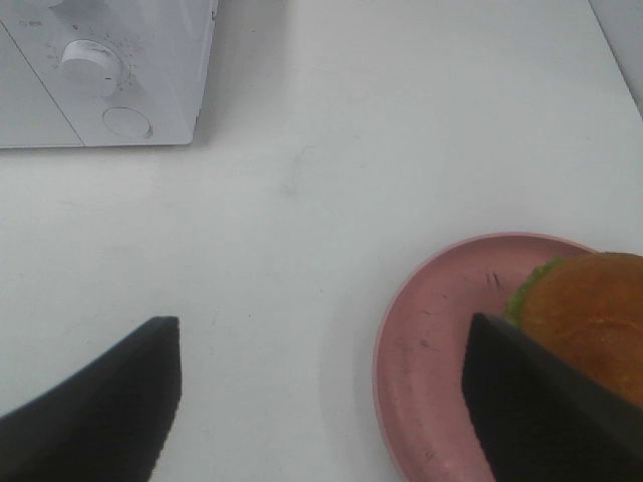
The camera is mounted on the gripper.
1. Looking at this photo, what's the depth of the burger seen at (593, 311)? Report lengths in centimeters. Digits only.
25.9
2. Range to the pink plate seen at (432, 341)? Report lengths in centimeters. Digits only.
35.0
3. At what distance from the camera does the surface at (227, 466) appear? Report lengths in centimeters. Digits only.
31.8
